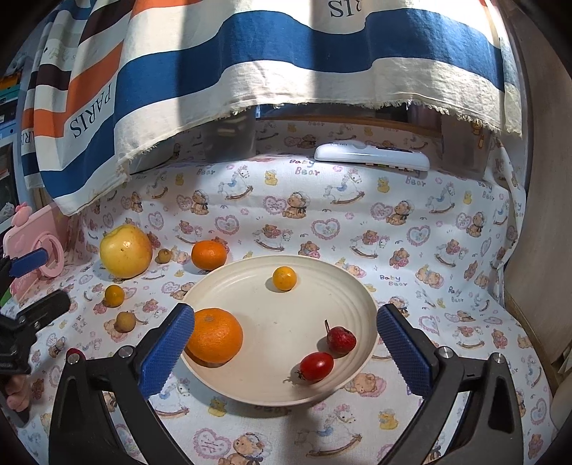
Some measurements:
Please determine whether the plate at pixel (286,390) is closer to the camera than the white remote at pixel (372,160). Yes.
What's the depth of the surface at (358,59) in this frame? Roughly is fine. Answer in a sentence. The estimated depth of the surface at (358,59) from the camera is 20 cm.
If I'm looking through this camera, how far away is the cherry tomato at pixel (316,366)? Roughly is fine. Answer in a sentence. Along the camera's viewing axis, the cherry tomato at pixel (316,366) is 14 cm out.
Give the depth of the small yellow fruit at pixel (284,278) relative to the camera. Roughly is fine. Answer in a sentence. The camera sees the small yellow fruit at pixel (284,278) at a depth of 24 cm.
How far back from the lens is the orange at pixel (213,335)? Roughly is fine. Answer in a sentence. In this image, the depth of the orange at pixel (213,335) is roughly 15 cm.
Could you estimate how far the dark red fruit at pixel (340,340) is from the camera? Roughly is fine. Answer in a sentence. Judging by eye, the dark red fruit at pixel (340,340) is 16 cm from the camera.
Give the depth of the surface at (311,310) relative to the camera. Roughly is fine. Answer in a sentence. The z-distance from the camera to the surface at (311,310) is 22 cm.
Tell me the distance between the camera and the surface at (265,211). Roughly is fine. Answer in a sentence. The distance between the lens and the surface at (265,211) is 27 cm.
